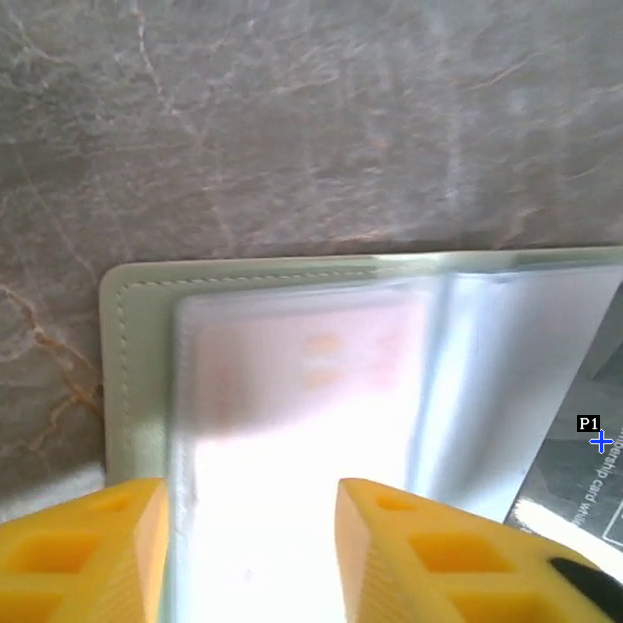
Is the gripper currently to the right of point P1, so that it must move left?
no
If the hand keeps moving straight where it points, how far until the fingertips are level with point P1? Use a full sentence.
Along where the gripper points, the separation between its tips and point P1 is 42 mm.
